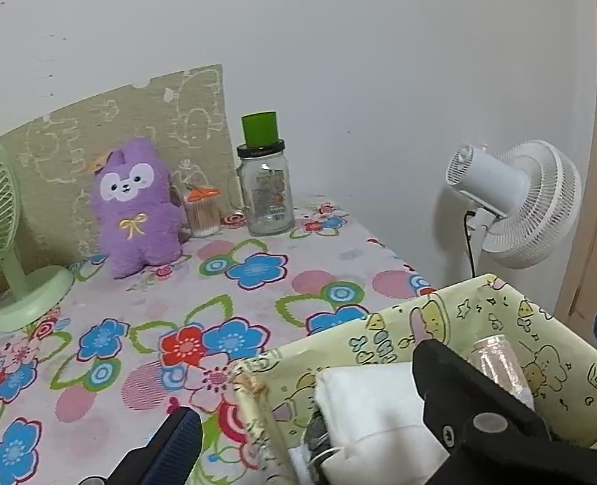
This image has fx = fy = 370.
Prompt: Checking: how far is the spot at 306,398 from my camera right now in centimetres? A rough figure will do.
Response: That's 21 cm.

Prompt: If I'm looking through this camera, how far away is the spot at 293,274 in centimetres? A rough figure will do.
Response: 46 cm.

Prompt: Which of the two, the spot at 300,405 or the spot at 101,358, is further from the camera?
Response: the spot at 101,358

Prompt: Depth reading at the spot at 436,113 in centimetres? A rough figure will do.
Response: 74 cm from the camera.

Prompt: does the spot at 596,354 sit closer to the lens than the spot at 260,296 does
Response: Yes.

